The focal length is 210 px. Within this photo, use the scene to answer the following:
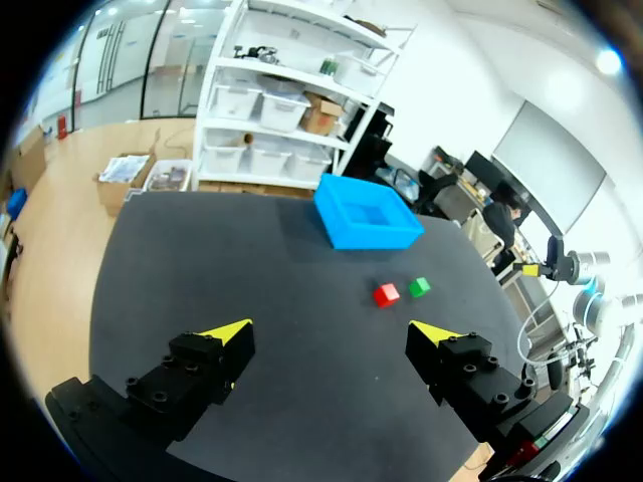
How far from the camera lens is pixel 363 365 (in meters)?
0.27

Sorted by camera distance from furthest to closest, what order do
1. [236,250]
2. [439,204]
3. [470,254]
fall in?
[439,204] > [470,254] > [236,250]

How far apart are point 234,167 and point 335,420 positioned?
1.51 m

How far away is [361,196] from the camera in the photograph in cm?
54.3

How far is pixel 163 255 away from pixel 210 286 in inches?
3.62

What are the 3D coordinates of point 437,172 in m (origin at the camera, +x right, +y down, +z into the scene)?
(1.488, -1.028, 2.561)

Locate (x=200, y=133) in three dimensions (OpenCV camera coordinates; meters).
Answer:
(-0.817, -0.709, 1.007)

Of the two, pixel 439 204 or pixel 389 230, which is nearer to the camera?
pixel 389 230

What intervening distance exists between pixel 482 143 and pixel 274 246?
361.4cm

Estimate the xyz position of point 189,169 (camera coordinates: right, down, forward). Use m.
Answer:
(-0.985, -0.536, 1.170)

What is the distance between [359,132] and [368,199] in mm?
1128

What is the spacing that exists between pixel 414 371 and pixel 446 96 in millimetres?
2830

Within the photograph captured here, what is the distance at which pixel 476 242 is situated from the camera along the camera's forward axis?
1.60 metres

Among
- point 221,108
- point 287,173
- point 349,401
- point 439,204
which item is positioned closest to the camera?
point 349,401

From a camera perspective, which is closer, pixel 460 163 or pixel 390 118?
pixel 390 118

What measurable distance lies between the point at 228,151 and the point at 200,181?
359 millimetres

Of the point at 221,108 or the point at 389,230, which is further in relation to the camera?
the point at 221,108

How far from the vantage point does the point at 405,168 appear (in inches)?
84.67

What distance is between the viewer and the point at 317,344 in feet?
0.88

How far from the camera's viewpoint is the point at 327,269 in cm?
36.7

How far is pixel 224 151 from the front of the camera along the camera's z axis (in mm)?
1170

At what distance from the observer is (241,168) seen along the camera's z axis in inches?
54.68

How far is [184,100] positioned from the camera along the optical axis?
6.204ft
